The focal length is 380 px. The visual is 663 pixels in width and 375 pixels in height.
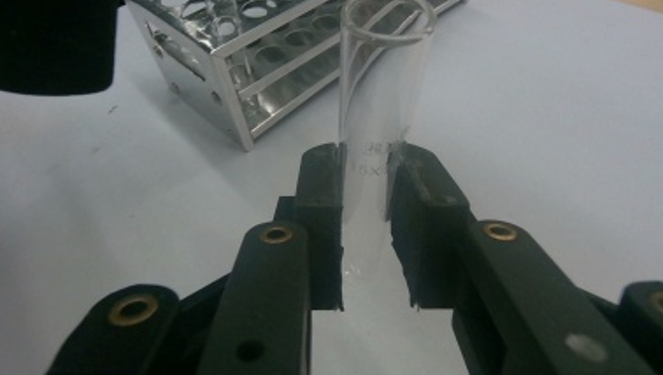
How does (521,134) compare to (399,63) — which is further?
(521,134)

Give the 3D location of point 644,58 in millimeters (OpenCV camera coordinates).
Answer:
(223, -92, 263)

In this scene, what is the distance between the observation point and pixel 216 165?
23.7 centimetres

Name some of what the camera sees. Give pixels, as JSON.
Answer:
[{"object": "clear glass test tube", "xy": [379, 84]}]

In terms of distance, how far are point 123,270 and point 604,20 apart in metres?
0.384

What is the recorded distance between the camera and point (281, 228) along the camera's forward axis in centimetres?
7.5

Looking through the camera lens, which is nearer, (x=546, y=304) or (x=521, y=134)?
(x=546, y=304)

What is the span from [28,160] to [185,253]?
14.6 cm

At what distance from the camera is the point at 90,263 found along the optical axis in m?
0.203

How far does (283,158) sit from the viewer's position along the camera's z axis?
0.236 m

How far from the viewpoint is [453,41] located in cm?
29.6

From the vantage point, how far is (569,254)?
18.2cm

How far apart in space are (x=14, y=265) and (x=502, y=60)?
1.094ft

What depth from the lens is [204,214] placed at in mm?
216

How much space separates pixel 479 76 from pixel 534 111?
47 millimetres

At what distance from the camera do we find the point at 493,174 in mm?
215

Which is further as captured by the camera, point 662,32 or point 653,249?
point 662,32

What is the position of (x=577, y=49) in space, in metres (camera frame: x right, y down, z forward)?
(0.183, -0.103, 0.276)
